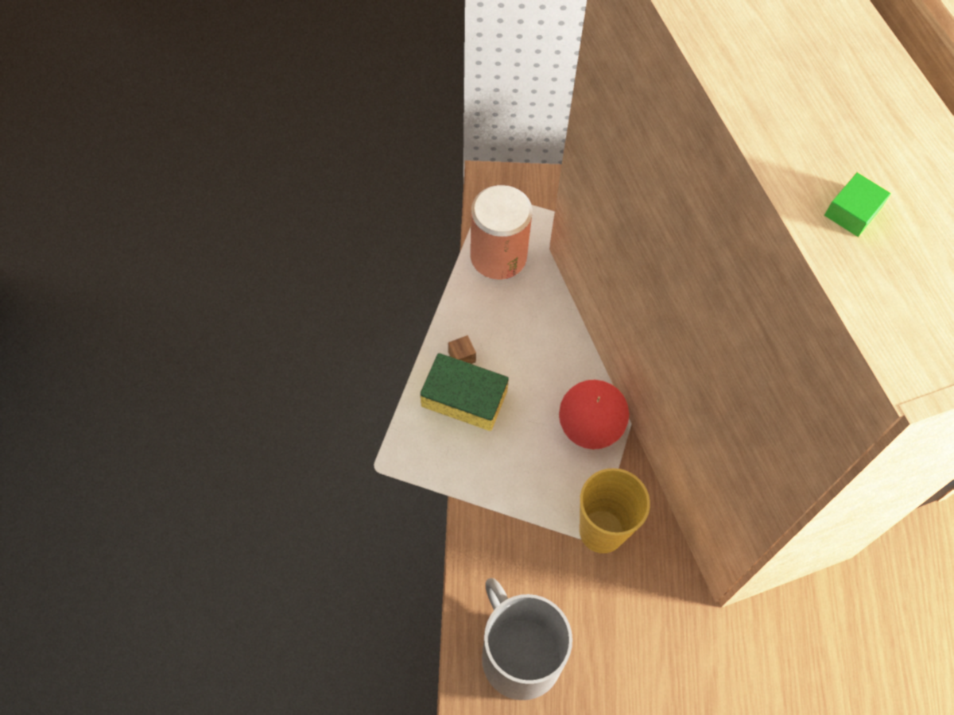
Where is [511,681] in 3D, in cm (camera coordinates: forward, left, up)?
(99.3, -3.4, -31.5)

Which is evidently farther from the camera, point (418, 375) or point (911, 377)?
point (418, 375)

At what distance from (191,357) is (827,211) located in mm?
1576

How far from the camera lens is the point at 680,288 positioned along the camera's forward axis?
0.950 metres

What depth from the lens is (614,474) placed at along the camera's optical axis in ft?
3.591

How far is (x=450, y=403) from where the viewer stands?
3.918 feet

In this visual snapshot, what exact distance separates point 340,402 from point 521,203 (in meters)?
0.898

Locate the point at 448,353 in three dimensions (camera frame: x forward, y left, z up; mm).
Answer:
(1266, 35, 4)

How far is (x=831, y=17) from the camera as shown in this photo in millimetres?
819

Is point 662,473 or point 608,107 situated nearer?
point 608,107

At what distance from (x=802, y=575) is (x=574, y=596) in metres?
0.257

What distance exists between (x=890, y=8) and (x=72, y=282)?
5.700 feet

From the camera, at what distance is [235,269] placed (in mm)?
2158

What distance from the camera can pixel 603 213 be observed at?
3.577 ft

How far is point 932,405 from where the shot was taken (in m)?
0.667

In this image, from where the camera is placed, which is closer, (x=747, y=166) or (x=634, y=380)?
(x=747, y=166)

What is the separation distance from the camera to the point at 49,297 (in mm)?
2120
